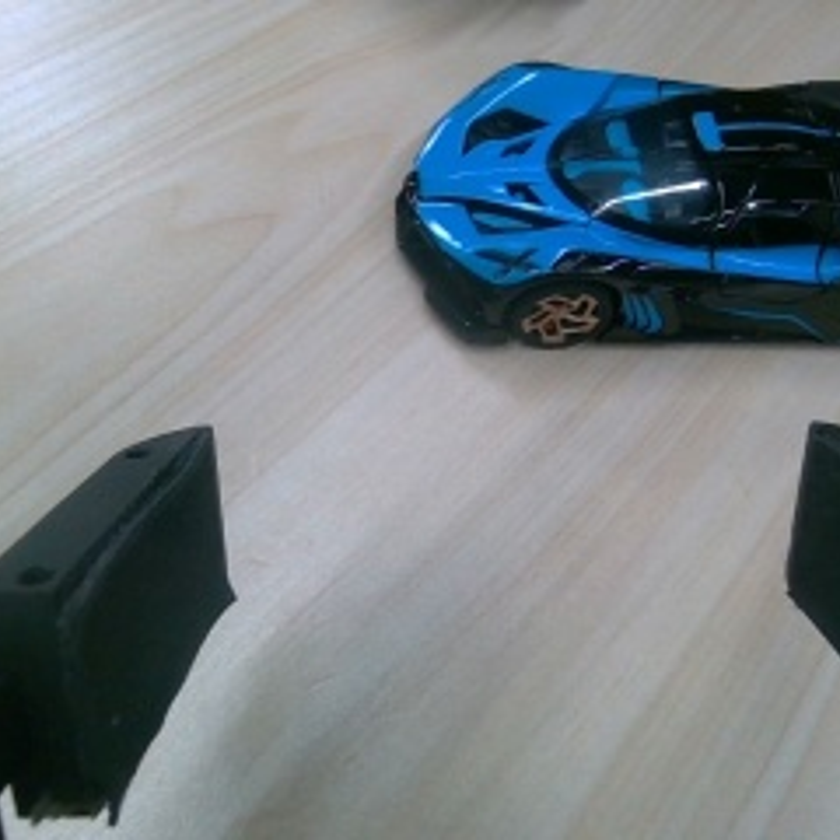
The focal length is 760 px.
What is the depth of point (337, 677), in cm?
13.2
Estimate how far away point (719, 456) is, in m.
0.163
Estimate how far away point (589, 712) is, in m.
0.135
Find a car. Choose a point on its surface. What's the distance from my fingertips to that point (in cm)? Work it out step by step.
Where the fingertips would meet: at (499, 471), depth ≈ 11.4 cm
Car: at (743, 201), depth ≈ 16.0 cm
Forward = object depth − fingertip depth = 16.0 − 11.4 = 4.6 cm
Right of the fingertips ≈ 5.6 cm
Down from the fingertips ≈ -5.4 cm
Total distance = √(forward² + right² + down²) = √(4.6² + 5.6² + (-5.4)²) = 9.0 cm
